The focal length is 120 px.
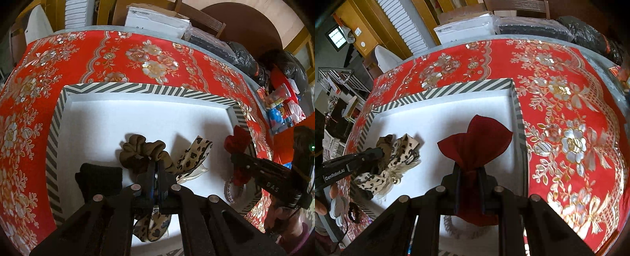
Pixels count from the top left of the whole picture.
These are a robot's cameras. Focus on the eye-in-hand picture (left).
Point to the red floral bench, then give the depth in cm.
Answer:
[137,53], 23.8 cm

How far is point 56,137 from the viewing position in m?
0.104

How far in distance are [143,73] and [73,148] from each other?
179mm

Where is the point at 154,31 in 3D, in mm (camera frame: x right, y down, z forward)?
(-13, -373, 335)

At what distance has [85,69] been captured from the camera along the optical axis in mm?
178

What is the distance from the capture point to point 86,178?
0.322ft

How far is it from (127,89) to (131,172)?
10.9 centimetres

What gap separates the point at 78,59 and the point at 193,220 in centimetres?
30.4

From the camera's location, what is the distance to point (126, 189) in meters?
0.078

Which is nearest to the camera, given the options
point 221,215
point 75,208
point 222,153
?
point 221,215

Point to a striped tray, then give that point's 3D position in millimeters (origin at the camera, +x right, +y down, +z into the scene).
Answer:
(142, 90), at (-22, -59, 161)

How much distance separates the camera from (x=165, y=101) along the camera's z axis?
0.195 metres

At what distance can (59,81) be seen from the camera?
0.496 ft

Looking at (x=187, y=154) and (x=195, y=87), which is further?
(x=195, y=87)

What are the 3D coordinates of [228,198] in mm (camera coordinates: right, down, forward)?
(126, 118, 167)

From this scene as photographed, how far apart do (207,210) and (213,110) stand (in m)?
0.214

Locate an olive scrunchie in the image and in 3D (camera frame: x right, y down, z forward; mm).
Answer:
(142, 152), at (-17, 22, 131)

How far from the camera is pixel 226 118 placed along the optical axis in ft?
0.795

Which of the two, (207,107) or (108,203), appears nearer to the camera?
(108,203)

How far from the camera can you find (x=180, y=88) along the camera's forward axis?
6.83 inches
